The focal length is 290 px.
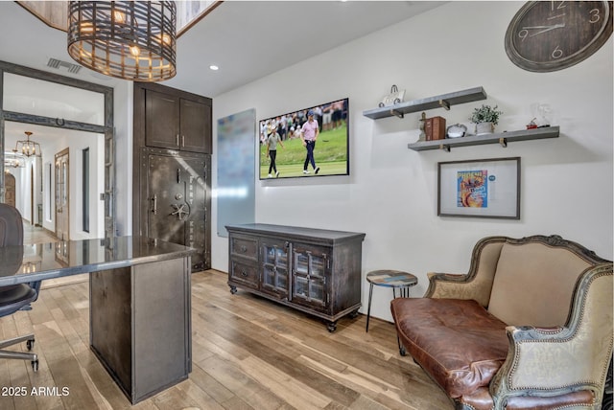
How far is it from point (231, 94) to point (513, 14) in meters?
3.58

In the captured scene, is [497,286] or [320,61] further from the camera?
[320,61]

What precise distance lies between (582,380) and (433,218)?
140 centimetres

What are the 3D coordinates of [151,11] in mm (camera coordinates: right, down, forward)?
(-897, -1118, 1687)

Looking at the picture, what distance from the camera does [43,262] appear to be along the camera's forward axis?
1.50 metres

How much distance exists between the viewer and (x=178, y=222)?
4477mm

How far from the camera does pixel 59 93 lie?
401cm

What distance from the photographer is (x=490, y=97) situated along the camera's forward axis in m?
2.30

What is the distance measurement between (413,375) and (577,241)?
142 cm

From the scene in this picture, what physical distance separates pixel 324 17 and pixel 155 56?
5.11 feet

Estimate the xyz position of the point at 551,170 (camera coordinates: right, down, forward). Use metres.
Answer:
(1.71, -0.24, 2.05)

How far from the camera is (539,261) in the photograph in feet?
6.01

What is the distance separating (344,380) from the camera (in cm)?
194

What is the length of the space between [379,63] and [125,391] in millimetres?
3315

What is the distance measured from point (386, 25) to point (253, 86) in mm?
2035

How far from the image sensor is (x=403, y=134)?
2744 millimetres

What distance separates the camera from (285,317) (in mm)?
2957

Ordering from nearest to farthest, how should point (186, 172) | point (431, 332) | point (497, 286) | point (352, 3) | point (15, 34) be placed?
1. point (431, 332)
2. point (497, 286)
3. point (352, 3)
4. point (15, 34)
5. point (186, 172)

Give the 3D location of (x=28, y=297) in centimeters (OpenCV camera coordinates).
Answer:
(-177, 59, 186)

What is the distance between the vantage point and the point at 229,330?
2.67 meters

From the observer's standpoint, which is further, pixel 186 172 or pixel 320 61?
pixel 186 172

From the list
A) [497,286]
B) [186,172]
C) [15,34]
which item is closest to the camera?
[497,286]
